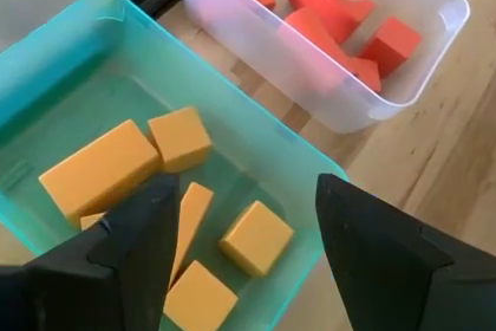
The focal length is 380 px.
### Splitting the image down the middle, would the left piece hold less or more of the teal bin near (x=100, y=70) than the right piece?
more

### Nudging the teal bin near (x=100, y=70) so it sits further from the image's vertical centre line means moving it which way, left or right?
left

